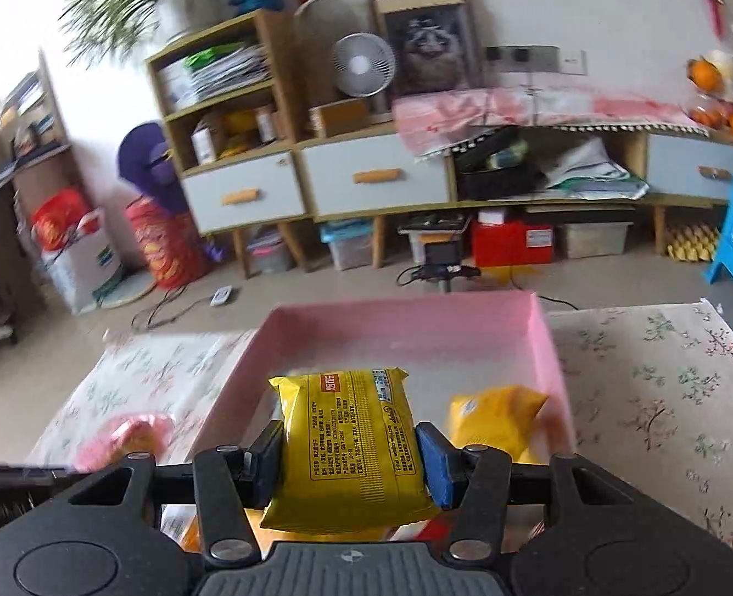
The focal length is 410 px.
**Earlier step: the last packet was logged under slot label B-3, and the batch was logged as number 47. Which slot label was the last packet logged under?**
The last packet was logged under slot label B-3.

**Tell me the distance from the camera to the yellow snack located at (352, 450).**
11.8cm

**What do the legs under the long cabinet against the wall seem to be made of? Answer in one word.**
Wood

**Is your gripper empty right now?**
No, it's holding a yellow packet.

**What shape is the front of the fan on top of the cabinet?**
Round, like a circle

